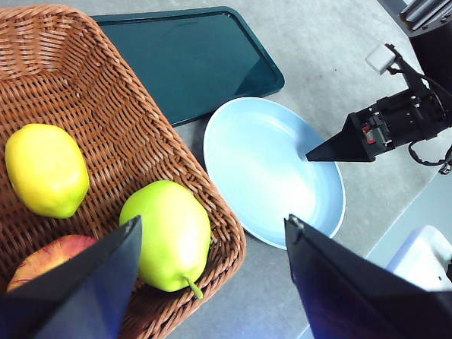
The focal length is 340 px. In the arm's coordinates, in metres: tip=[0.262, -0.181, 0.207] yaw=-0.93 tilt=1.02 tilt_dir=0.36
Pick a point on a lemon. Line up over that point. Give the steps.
Lemon: at (45, 163)
Spot straight below the gripper: (116, 314)
Gap right in the image: about -0.076 m
Gap up in the image: about 0.084 m
Image right, in the arm's axes = (cos(yaw), sin(yaw)) = (cos(-0.93), sin(-0.93)) = (0.598, -0.802)
Image up, in the arm's axes = (-sin(yaw), cos(yaw)) = (0.802, 0.598)
Move = gap right * image right + gap up * image up = -0.076 * (0.598, -0.802) + 0.084 * (0.802, 0.598) = (0.022, 0.111) m
Goal = tip + move = (0.262, -0.181) + (0.022, 0.111) = (0.284, -0.070) m
Length of the move = sqrt(0.022^2 + 0.111^2) = 0.113 m
Lined up already (within 0.02 m)? 0.113 >= 0.02, so no
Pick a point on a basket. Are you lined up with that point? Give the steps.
Basket: at (44, 64)
Spot straight below the gripper: (116, 314)
Gap right in the image: about -0.109 m
Gap up in the image: about 0.219 m
Image right, in the arm's axes = (cos(yaw), sin(yaw)) = (cos(-0.93), sin(-0.93)) = (0.598, -0.802)
Image up, in the arm's axes = (-sin(yaw), cos(yaw)) = (0.802, 0.598)
Move = gap right * image right + gap up * image up = -0.109 * (0.598, -0.802) + 0.219 * (0.802, 0.598) = (0.110, 0.218) m
Goal = tip + move = (0.262, -0.181) + (0.110, 0.218) = (0.372, 0.037) m
Length of the move = sqrt(0.110^2 + 0.218^2) = 0.244 m
Lined up (within 0.02 m)? 0.244 >= 0.02, so no
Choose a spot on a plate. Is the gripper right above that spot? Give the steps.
Plate: at (257, 141)
Spot straight below the gripper: (116, 314)
Gap right in the image: about 0.148 m
Gap up in the image: about 0.218 m
Image right, in the arm's axes = (cos(yaw), sin(yaw)) = (cos(-0.93), sin(-0.93)) = (0.598, -0.802)
Image up, in the arm's axes = (-sin(yaw), cos(yaw)) = (0.802, 0.598)
Move = gap right * image right + gap up * image up = 0.148 * (0.598, -0.802) + 0.218 * (0.802, 0.598) = (0.263, 0.012) m
Goal = tip + move = (0.262, -0.181) + (0.263, 0.012) = (0.525, -0.169) m
Length of the move = sqrt(0.263^2 + 0.012^2) = 0.263 m
Lined up (within 0.02 m)? 0.263 >= 0.02, so no
